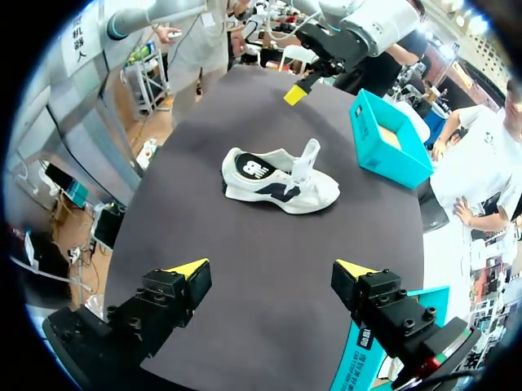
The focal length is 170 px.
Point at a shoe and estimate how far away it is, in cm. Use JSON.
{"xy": [274, 177], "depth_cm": 33.2}
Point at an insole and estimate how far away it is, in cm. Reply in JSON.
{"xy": [250, 166], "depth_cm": 36.2}
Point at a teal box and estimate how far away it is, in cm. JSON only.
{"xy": [409, 167], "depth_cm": 45.1}
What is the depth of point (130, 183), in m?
0.612
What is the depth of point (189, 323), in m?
0.271
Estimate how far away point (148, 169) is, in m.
0.407
